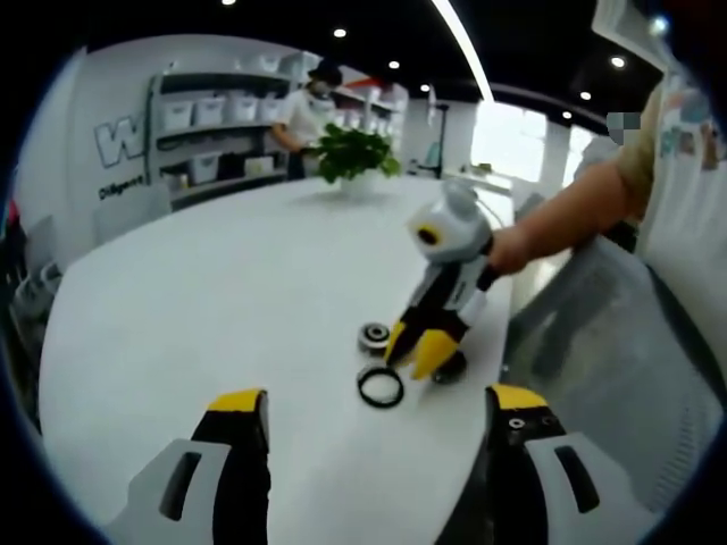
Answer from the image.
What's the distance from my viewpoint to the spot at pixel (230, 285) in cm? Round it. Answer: 35 cm.
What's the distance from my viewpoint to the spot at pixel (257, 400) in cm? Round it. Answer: 9 cm.
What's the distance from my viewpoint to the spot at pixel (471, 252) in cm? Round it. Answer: 23 cm.
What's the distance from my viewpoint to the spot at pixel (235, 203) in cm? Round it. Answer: 83 cm.
